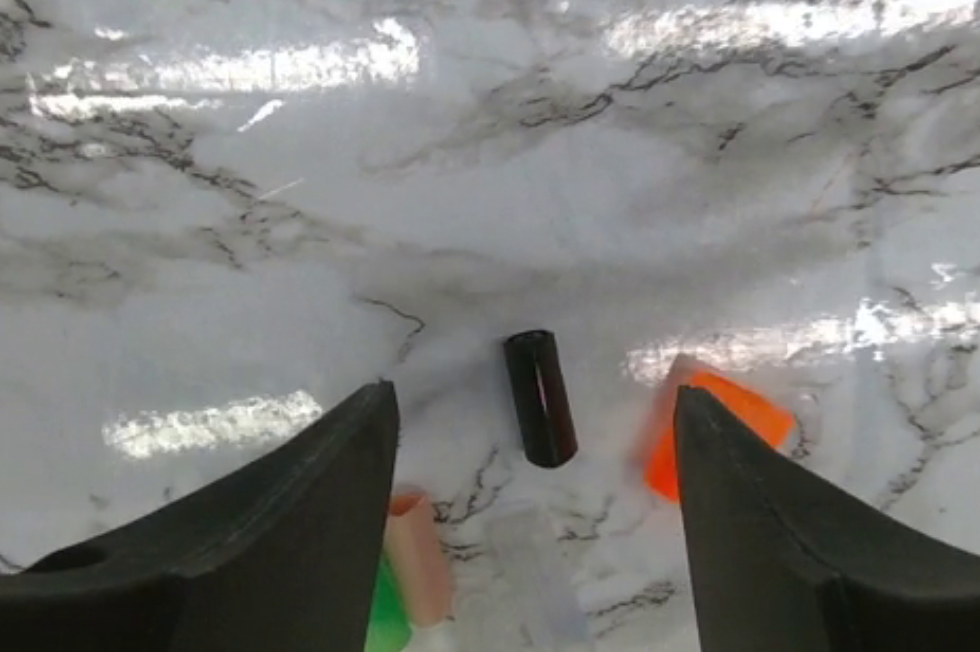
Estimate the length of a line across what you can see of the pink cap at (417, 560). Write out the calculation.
Actual span ≈ 3.3 cm
Endpoints: (399, 492), (434, 623)
Span in the image = √((434 - 399)² + (623 - 492)²) = 136 px
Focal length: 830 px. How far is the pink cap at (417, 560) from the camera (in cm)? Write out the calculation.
Distance from the camera = focal length · actual span / span in the image = 830 · 3.3 / 136 = 20.1 cm
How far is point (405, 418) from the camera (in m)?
0.195
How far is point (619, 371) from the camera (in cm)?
20.1
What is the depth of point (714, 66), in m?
0.189
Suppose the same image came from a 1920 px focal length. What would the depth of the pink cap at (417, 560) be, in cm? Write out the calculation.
Distance from the camera = focal length · actual span / span in the image = 1920 · 3.3 / 136 = 46.6 cm
